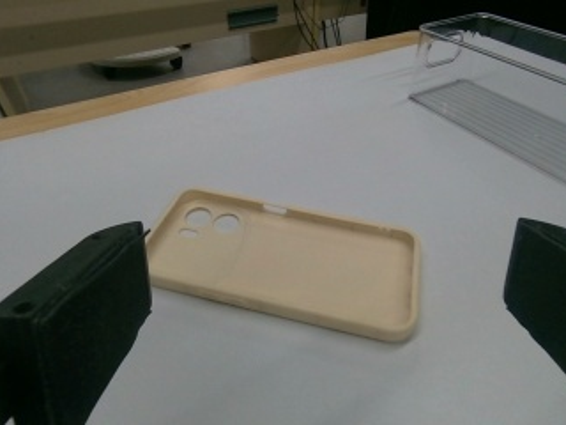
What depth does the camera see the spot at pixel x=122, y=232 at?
8.5 centimeters.
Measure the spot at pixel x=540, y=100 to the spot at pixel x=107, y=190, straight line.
39.0 centimeters.
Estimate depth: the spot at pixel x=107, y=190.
29.3 centimeters.
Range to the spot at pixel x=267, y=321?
20.8 centimeters.
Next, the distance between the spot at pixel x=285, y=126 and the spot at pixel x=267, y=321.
21.3 centimeters.
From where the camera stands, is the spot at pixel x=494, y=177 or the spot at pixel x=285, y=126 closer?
The spot at pixel x=494, y=177.
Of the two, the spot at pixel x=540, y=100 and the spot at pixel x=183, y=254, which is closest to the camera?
The spot at pixel x=183, y=254.
